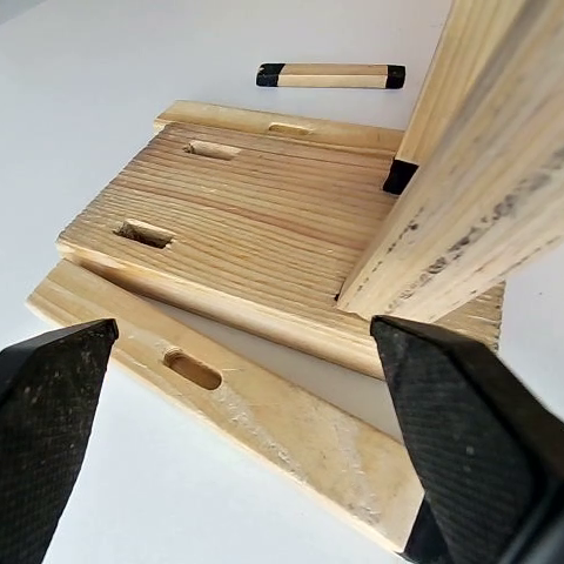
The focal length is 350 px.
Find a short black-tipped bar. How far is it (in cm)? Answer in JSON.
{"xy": [330, 75], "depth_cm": 29.8}
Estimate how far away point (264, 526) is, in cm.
14.3
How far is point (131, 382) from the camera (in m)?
0.184
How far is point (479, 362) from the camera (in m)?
0.063
